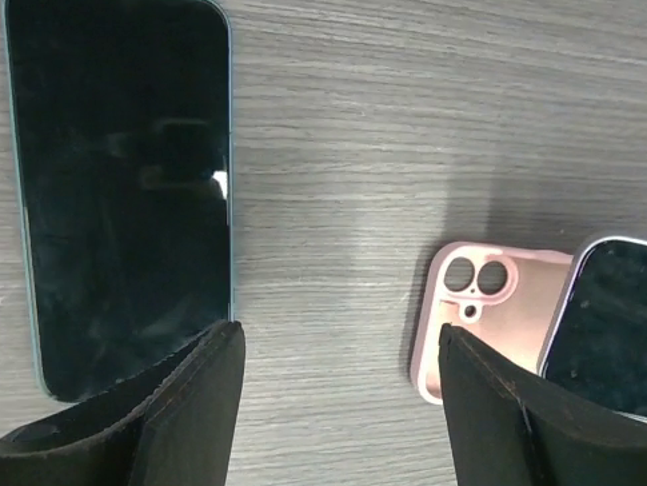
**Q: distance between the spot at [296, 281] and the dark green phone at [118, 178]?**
approx. 0.078 m

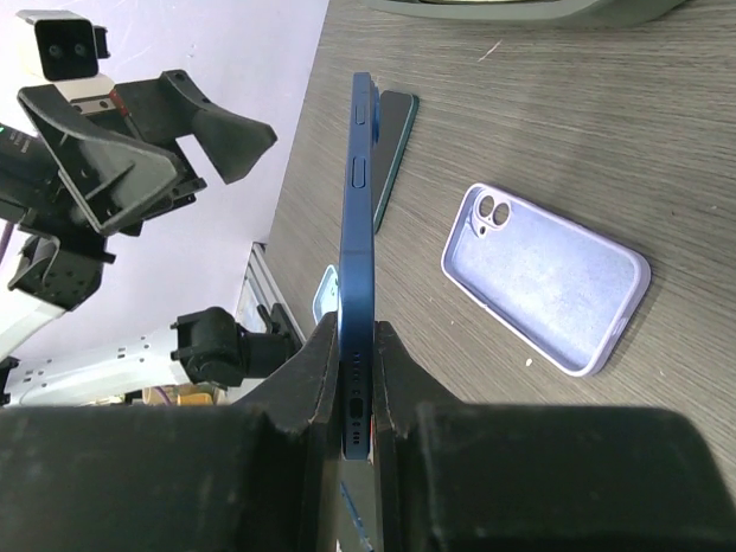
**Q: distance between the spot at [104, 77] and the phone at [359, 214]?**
approx. 0.344 m

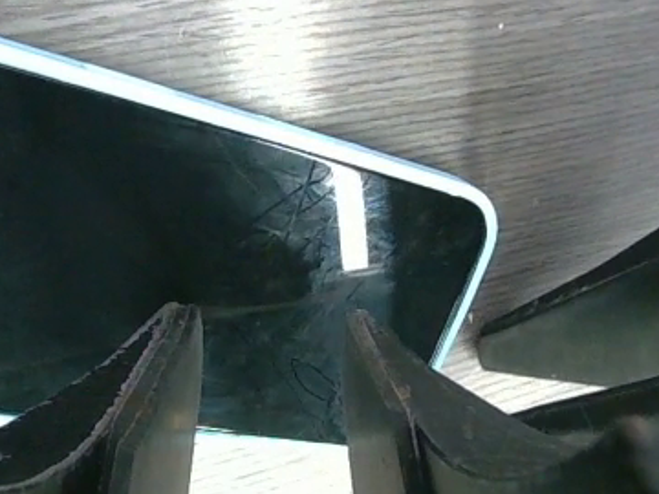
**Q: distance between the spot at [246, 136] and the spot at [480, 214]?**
approx. 0.064 m

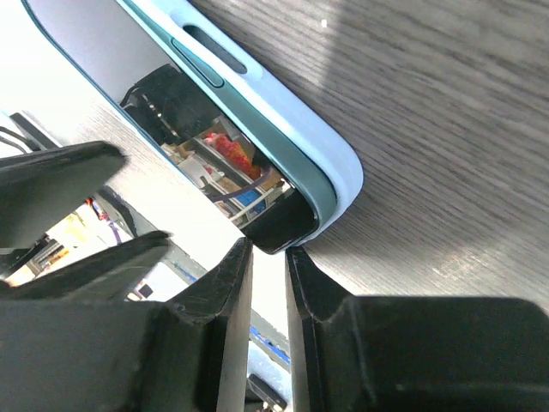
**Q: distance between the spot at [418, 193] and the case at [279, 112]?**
approx. 0.037 m

